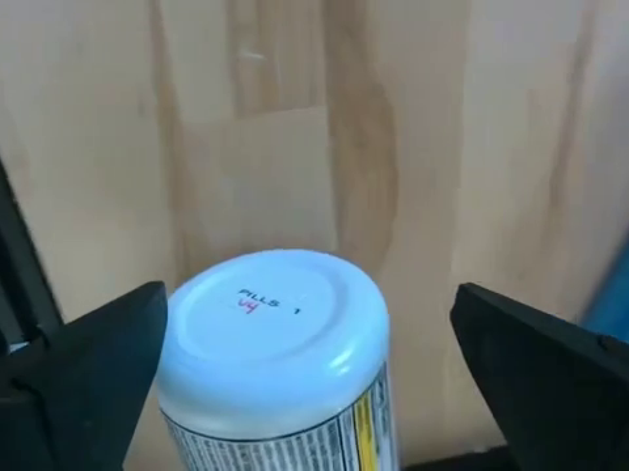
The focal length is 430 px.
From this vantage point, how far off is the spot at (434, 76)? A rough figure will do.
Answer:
approx. 0.14 meters
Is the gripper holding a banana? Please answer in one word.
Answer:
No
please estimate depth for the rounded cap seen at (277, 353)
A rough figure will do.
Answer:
approx. 0.10 meters
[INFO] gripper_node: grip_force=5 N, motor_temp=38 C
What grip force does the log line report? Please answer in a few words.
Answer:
5 N
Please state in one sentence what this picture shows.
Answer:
The picture shows a pill bottle with a white top positioned between two dark gripper fingers, against a light wooden surface.
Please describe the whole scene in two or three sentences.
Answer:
A bottle with a smooth white top, marked "PILLS 1" in dark lettering with a small red handwritten "V4", stands between two dark gripper fingers. Its label bears fine printed text and a yellow stripe. The surface behind it is light wood with visible grain, and a blue object is partly visible at the right edge.
